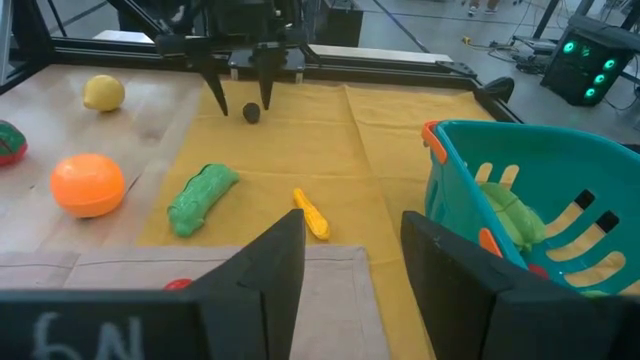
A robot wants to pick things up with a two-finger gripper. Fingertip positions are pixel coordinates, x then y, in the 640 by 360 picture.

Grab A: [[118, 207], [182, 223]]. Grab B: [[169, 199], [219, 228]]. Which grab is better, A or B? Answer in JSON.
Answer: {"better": "B", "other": "finger_hits_object"}

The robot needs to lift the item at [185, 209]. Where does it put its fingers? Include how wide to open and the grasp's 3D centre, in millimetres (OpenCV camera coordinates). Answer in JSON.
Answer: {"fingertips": [[173, 188], [234, 211]], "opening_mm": 67, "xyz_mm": [-108, 20, 303]}

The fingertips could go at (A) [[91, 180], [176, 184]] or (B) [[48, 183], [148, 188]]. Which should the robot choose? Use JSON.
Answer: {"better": "B", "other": "finger_hits_object"}

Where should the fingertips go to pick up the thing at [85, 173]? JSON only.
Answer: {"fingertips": [[42, 211], [137, 178]]}

